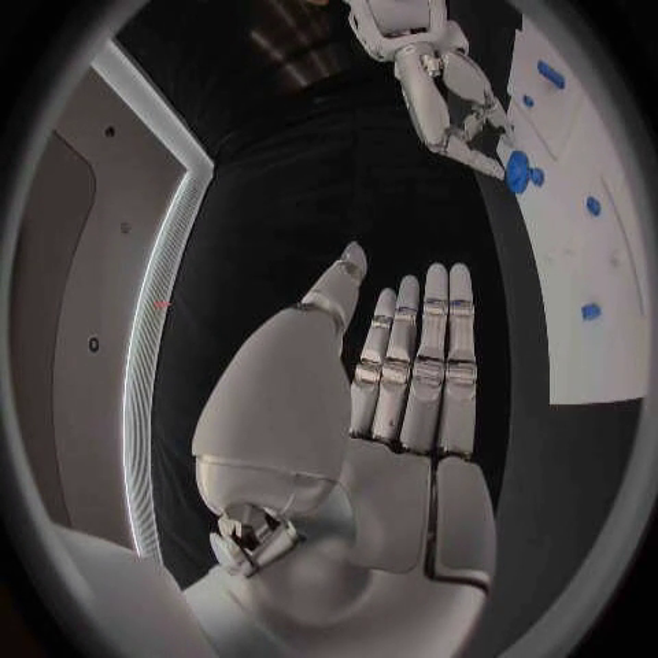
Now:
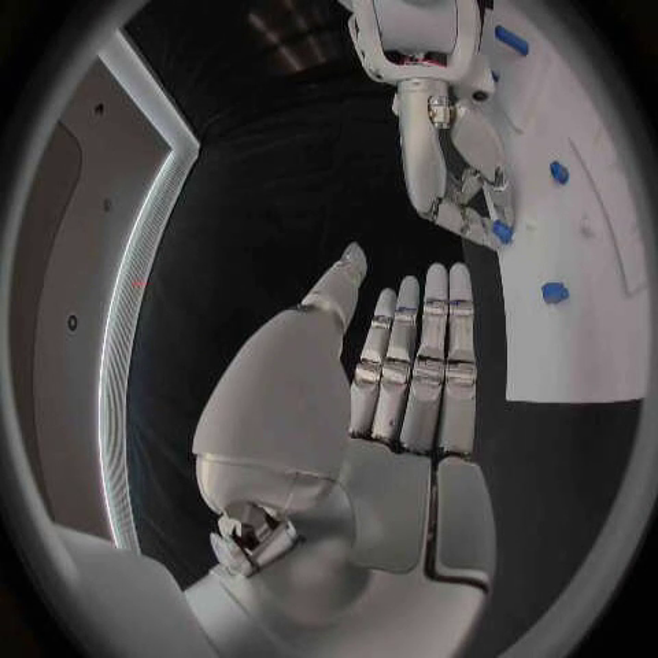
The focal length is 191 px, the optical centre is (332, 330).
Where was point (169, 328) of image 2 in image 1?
[194, 349]
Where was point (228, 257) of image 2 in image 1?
[252, 275]
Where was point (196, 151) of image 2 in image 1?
[211, 171]
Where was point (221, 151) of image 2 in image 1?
[235, 170]
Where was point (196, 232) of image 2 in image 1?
[217, 252]
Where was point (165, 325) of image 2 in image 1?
[190, 347]
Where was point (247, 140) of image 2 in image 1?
[261, 157]
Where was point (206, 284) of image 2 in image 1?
[231, 304]
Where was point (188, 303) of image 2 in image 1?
[213, 324]
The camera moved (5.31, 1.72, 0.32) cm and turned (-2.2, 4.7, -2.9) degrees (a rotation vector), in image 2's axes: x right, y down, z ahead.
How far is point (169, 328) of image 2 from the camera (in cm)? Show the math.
Match in image 1: (194, 349)
Lens distortion: too large to triangulate
Depth ~ 65.5 cm
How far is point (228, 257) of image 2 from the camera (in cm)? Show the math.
Match in image 1: (252, 275)
Lens distortion: too large to triangulate
Depth ~ 72.0 cm
